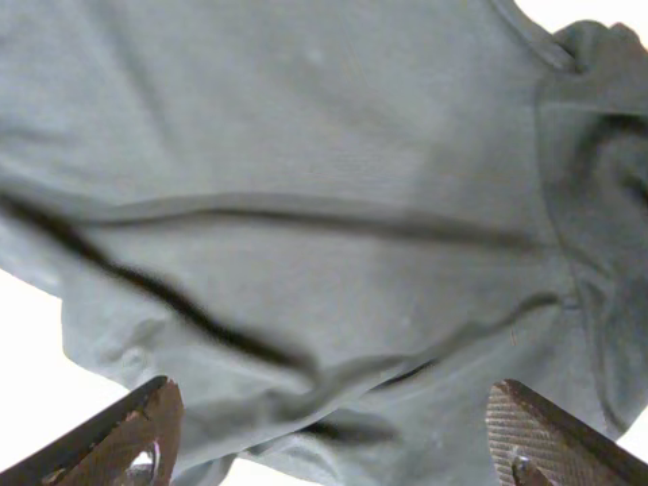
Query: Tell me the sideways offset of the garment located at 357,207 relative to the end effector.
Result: right: 1.1 centimeters
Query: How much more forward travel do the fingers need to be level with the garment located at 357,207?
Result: around 13.9 centimeters
